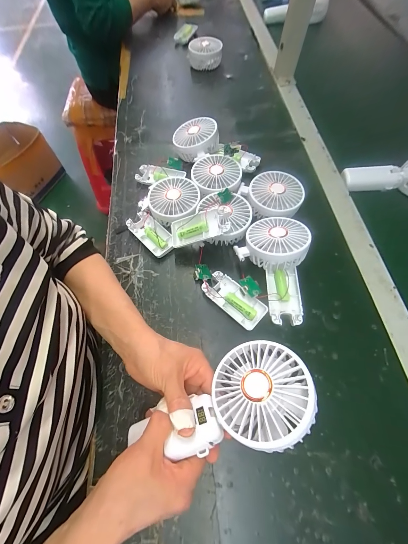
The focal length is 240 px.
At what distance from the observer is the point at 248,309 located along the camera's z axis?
333mm

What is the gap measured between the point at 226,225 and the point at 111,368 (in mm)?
250

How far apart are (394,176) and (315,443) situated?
0.457m

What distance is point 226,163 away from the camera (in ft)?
1.407

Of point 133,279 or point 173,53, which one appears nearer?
point 133,279

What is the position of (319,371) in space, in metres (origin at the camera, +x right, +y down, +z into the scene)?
(0.148, 0.130, 0.313)

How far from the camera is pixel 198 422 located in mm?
212

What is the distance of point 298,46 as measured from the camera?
54.0 centimetres

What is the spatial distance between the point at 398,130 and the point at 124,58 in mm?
860

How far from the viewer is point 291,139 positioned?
1.696 ft

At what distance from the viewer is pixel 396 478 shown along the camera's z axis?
26.6cm

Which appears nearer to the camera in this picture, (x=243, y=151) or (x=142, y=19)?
(x=243, y=151)

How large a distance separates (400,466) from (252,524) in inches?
6.87

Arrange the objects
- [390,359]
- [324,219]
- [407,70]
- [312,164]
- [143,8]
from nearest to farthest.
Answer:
[390,359] < [324,219] < [312,164] < [407,70] < [143,8]

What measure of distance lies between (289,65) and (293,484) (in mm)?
811

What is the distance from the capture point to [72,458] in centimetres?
24.1

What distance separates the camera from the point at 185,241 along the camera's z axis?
360mm

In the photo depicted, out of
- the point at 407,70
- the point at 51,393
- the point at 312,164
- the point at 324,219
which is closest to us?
the point at 51,393

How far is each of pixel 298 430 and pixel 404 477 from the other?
8.01 inches

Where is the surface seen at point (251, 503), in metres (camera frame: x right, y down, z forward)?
(0.049, 0.249, 0.252)

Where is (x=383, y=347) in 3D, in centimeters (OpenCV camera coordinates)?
(23.4, 10.0, 32.5)

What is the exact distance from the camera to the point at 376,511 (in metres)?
0.254

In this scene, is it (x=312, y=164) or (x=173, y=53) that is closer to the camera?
(x=312, y=164)
